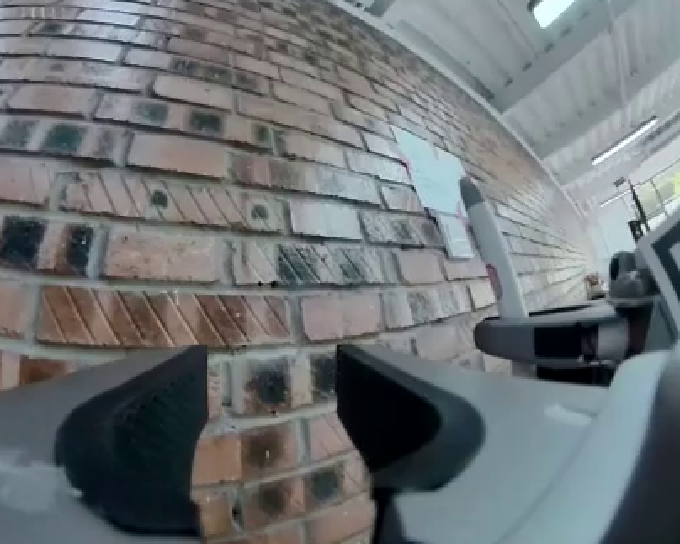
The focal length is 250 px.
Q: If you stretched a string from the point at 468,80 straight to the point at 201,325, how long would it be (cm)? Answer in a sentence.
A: The vector from the point at 468,80 to the point at 201,325 has a length of 250 centimeters.
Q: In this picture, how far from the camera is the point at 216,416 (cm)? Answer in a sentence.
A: The picture puts the point at 216,416 at a depth of 20 centimeters.
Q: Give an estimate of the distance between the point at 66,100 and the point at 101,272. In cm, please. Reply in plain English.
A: Straight-line distance, the point at 66,100 to the point at 101,272: 22 centimeters.
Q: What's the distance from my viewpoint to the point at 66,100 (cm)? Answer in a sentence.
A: The distance between the lens and the point at 66,100 is 14 centimeters.
